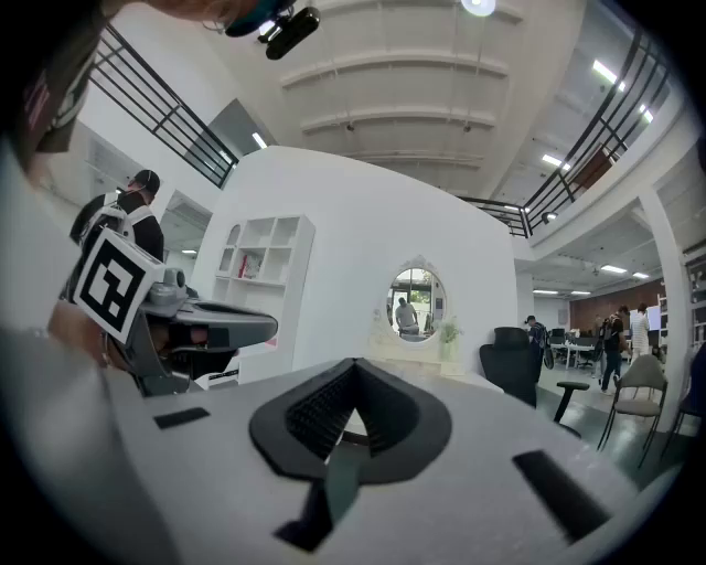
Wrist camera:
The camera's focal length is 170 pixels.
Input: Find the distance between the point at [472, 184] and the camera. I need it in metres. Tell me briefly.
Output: 4.39 metres from the camera.
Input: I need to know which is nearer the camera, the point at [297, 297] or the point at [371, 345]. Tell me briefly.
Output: Going with the point at [371, 345].
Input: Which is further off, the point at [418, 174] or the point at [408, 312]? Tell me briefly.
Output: Probably the point at [418, 174].
